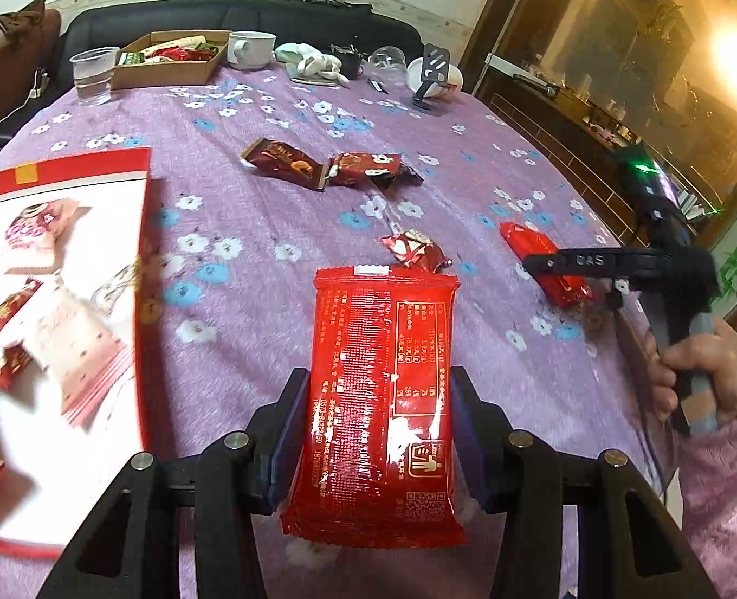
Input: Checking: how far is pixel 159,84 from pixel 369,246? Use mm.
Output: The segment joining pixel 159,84 and pixel 369,246 has a length of 426 mm.
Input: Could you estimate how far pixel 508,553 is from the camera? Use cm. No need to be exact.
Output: Pixel 508,553 appears at a camera distance of 4 cm.
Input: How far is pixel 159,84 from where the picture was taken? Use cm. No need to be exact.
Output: The distance between the lens and pixel 159,84 is 34 cm.
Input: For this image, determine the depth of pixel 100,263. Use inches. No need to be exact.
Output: The distance between the lens and pixel 100,263 is 6 in.
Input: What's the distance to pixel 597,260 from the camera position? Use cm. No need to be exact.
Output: Pixel 597,260 lies at roughly 19 cm from the camera.
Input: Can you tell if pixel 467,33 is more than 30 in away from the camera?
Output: Yes.
